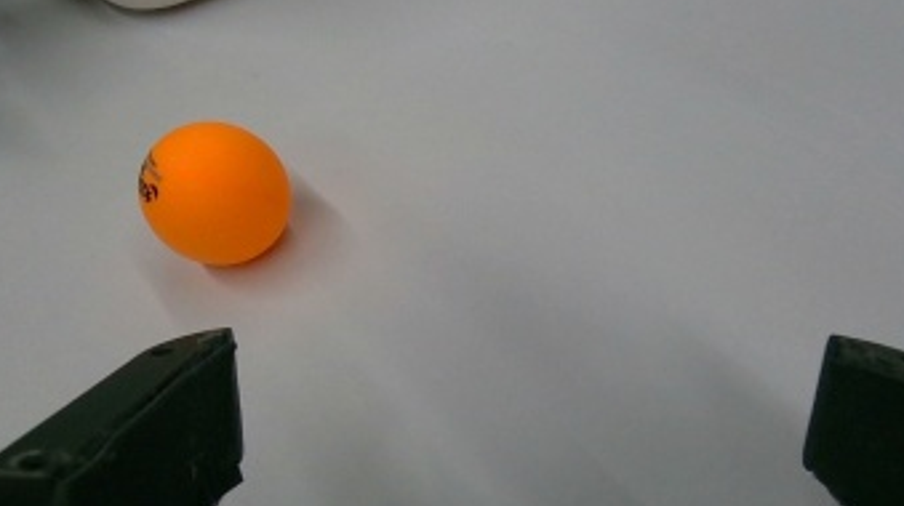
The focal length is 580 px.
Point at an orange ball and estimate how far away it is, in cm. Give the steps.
Location: (214, 185)
Opposite edges: (184, 255), (246, 131)
Span in the image = √((246 - 184)² + (255 - 131)²) = 139 px
Real span ≈ 3.8 cm
Distance from the camera = focal length × real span / span in the image = 580 × 3.8 / 139 = 15.9 cm
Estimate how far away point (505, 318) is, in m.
0.158
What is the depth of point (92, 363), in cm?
15.8
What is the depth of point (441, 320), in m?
0.159
